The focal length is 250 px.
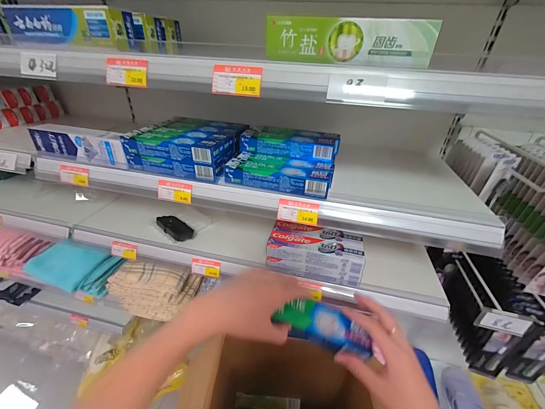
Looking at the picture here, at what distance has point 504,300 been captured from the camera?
1.695 ft

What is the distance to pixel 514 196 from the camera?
543mm

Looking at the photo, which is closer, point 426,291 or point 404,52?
point 404,52

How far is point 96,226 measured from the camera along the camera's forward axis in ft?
2.185

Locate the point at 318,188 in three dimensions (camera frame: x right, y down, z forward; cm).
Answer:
(7.6, -2.7, 41.2)

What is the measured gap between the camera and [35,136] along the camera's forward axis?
50.8cm

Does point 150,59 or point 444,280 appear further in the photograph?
point 444,280

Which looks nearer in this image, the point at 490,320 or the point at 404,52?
the point at 404,52

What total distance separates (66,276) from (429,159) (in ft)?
3.242

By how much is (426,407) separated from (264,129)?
49.9cm

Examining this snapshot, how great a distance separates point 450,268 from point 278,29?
0.699 m

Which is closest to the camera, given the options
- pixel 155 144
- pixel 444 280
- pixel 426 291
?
pixel 155 144

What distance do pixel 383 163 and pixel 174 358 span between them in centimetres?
61.4

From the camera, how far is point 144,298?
0.645 metres

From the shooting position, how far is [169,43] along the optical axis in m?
0.486

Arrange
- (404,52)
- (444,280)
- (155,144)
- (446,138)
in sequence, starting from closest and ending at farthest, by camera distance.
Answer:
1. (404,52)
2. (155,144)
3. (446,138)
4. (444,280)

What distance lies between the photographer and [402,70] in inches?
12.07

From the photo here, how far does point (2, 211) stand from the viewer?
2.193 ft

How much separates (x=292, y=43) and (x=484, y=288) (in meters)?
0.597

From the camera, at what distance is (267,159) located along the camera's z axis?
47.5 cm

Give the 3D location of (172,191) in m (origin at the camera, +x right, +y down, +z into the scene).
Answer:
(-0.189, -0.025, 0.470)

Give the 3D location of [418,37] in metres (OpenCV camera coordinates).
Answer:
(0.172, -0.197, 0.292)

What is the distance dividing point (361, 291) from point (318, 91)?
0.454 m
